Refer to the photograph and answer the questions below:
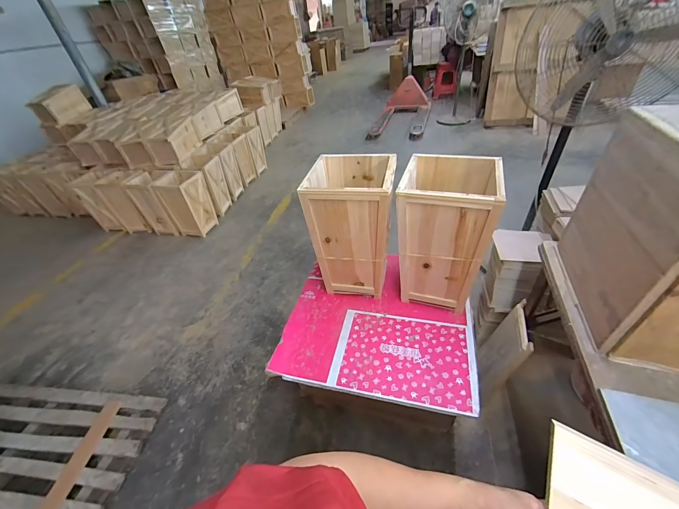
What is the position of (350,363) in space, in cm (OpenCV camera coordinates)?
(3.3, 32.9, 87.8)

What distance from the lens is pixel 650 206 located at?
470mm

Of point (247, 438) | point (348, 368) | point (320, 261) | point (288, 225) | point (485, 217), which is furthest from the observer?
point (288, 225)

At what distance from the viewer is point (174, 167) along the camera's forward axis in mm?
2142

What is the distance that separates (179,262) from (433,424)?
71.30 inches

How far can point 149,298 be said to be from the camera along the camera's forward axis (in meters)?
1.69

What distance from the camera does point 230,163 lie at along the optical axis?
7.990ft

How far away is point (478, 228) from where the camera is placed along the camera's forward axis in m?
0.74

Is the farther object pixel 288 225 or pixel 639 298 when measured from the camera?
pixel 288 225

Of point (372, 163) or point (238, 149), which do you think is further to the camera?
point (238, 149)

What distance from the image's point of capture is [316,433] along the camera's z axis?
3.588 ft

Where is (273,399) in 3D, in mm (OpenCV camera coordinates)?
(-277, 606, 1208)

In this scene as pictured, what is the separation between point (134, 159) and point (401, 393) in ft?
8.08

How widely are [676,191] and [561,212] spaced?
697 mm

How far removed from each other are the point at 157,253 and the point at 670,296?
7.944 ft

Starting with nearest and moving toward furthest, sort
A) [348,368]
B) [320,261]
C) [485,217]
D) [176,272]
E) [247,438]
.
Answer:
[485,217] < [348,368] < [320,261] < [247,438] < [176,272]

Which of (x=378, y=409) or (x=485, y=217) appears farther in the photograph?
(x=378, y=409)

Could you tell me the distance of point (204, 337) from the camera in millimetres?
1480

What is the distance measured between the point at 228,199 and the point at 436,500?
2.44 m

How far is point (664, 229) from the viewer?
0.44 m

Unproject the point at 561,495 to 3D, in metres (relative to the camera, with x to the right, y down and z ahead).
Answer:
(0.283, 0.308, 0.370)

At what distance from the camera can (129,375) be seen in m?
1.33

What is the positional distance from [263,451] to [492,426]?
83.3cm
